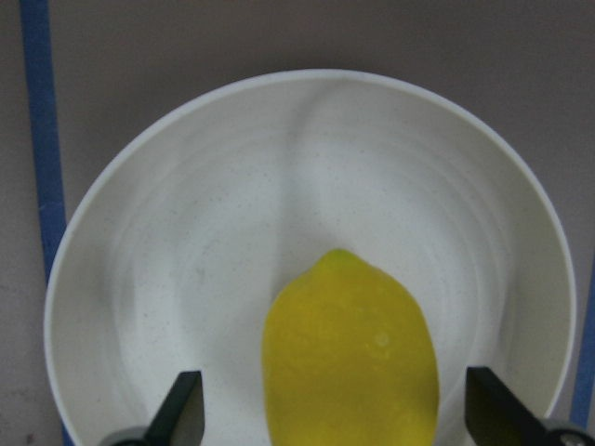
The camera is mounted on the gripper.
The range from the camera to the point at (414,427) is 12.7 centimeters.
The camera is separated from the point at (372,223) by 17.8 centimeters.
Taking the point at (503,390) as the reference, the point at (232,196) is farther away by 4.5 centimeters.
Judging by eye, the point at (540,322) is 17.5 centimeters from the camera.
